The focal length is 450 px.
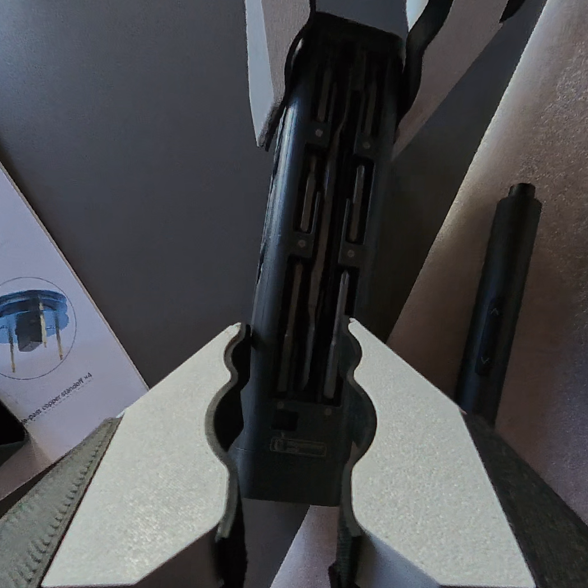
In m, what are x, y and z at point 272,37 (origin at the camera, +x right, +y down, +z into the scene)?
(-0.007, -0.080, 0.161)

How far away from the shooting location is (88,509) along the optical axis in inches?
2.77

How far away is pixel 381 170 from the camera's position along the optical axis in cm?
16.6

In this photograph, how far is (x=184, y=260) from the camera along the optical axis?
208 millimetres

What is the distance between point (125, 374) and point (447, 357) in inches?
5.45

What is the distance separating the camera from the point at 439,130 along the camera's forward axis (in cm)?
21.1

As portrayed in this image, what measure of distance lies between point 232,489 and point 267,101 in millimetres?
143

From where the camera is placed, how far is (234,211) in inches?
8.32

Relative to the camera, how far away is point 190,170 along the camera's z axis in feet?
0.716

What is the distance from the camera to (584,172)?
0.198 meters

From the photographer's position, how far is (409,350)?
0.607 ft

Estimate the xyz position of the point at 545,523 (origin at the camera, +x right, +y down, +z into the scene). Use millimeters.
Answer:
(40, 37, 66)

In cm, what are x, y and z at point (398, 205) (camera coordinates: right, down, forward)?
(4.6, -3.6, 20.4)

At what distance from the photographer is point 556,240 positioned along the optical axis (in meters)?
0.191
